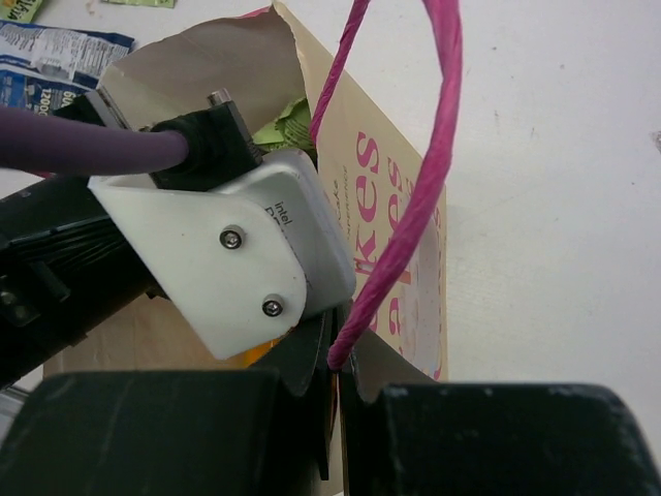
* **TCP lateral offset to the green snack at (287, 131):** 2.9 centimeters to the left
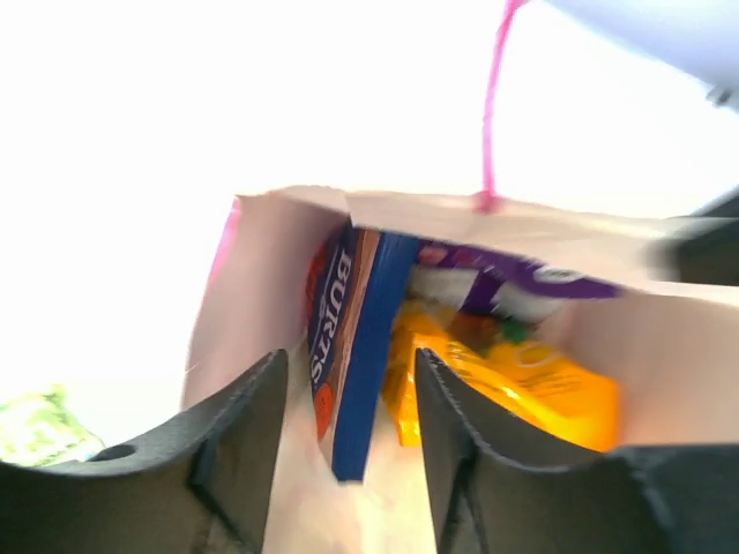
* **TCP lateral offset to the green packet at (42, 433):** 25.9 centimeters to the left
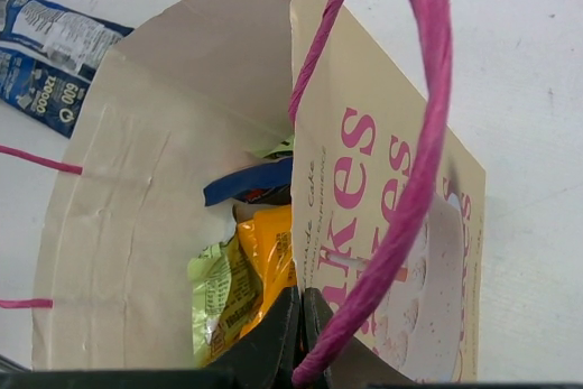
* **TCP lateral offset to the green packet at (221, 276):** 5.1 centimeters to the left
